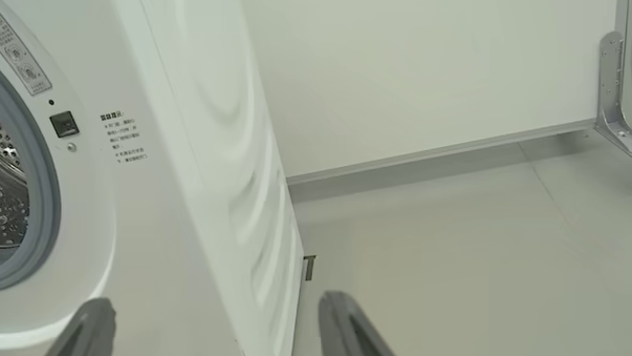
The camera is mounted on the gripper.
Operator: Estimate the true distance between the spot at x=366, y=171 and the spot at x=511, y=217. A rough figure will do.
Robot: 14 in
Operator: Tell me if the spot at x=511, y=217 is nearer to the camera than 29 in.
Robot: no
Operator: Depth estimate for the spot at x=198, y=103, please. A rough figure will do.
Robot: 20 in
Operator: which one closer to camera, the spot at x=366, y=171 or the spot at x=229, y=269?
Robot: the spot at x=229, y=269
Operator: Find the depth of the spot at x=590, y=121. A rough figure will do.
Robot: 43 in
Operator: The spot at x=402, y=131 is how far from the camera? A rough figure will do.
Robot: 43 in
